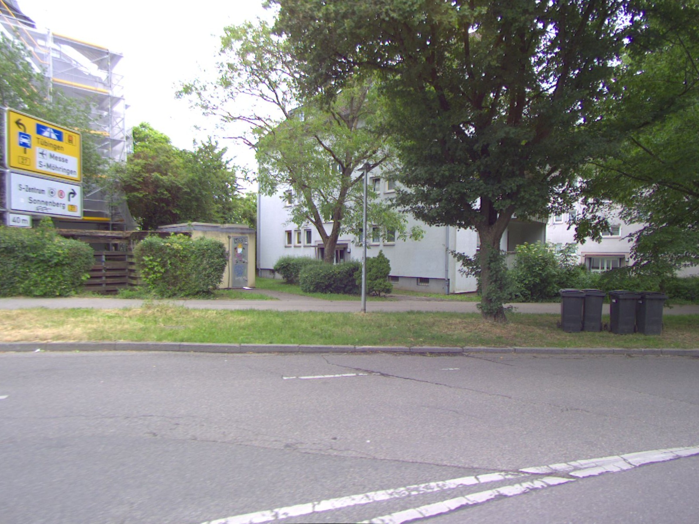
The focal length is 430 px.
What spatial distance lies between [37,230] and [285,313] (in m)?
9.20

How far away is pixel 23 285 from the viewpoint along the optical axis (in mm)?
12947

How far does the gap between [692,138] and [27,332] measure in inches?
544

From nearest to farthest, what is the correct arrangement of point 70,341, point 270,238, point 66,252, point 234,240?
point 70,341 < point 66,252 < point 234,240 < point 270,238

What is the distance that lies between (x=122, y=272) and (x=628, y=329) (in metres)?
17.1

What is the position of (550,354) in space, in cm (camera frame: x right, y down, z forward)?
(356, 157, 774)

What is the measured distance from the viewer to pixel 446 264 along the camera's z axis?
20.9m

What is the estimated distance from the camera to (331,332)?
8.29 metres

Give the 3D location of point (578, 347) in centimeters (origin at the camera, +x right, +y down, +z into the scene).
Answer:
(435, 156, 833)

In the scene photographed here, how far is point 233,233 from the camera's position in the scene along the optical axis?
1915 cm

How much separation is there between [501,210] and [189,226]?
13.0m

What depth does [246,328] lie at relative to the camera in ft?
26.8

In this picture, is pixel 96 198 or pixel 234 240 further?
pixel 96 198

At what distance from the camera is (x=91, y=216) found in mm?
20408

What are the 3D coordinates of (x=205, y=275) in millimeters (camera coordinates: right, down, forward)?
(-4970, 441, 14598)

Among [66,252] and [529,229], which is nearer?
[66,252]

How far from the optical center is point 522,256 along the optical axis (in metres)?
18.9

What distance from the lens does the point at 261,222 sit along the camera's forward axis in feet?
108

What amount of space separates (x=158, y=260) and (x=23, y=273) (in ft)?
12.8

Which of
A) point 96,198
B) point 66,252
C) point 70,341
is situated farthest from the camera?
point 96,198

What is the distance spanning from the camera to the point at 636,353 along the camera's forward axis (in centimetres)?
809

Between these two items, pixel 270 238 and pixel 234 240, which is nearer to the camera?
pixel 234 240

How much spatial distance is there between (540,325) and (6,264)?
49.1ft
